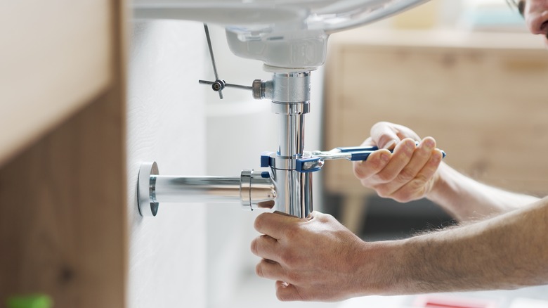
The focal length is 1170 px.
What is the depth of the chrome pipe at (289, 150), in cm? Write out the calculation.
Endpoints: (289, 73), (290, 215)
Actual size ≈ 17.2 cm
Size in the image = √((290 - 289)² + (215 - 73)²) = 142 px
Distance = focal length · actual size / size in the image = 1170 · 17.2 / 142 = 141.7 cm
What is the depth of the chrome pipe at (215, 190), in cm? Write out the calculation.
Endpoints: (135, 188), (275, 188)
Actual size ≈ 17.3 cm
Size in the image = 275 - 135 = 140 px
Distance = focal length · actual size / size in the image = 1170 · 17.3 / 140 = 144.6 cm
